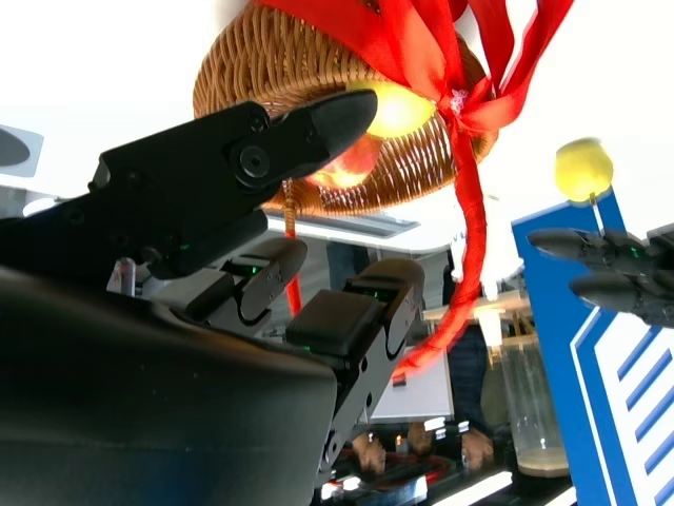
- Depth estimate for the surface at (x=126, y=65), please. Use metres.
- 0.275 metres
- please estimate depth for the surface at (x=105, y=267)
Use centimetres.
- 7.0 centimetres
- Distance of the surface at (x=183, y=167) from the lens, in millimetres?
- 79 millimetres
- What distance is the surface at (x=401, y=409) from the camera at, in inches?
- 65.4 inches
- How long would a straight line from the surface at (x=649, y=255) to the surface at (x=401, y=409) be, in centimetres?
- 149.5 centimetres
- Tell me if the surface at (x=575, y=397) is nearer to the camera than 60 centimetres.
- nope
